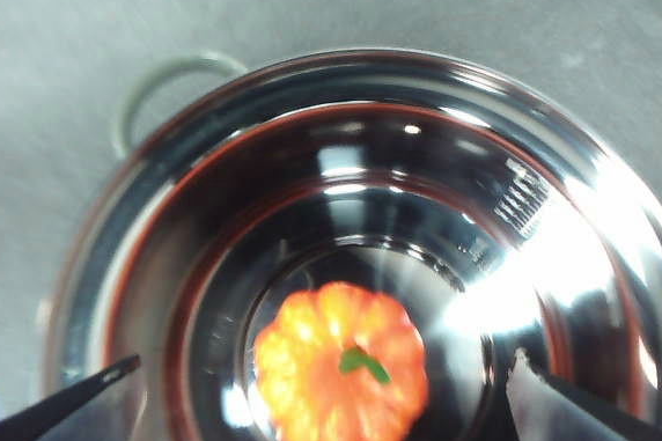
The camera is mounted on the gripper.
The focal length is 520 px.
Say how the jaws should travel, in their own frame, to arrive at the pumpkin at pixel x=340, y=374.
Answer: 0.6 centimetres right, 5.3 centimetres down, 8.1 centimetres forward.
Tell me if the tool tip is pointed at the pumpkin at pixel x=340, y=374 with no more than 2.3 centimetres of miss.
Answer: No.
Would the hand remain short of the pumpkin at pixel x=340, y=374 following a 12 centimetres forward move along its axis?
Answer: No.
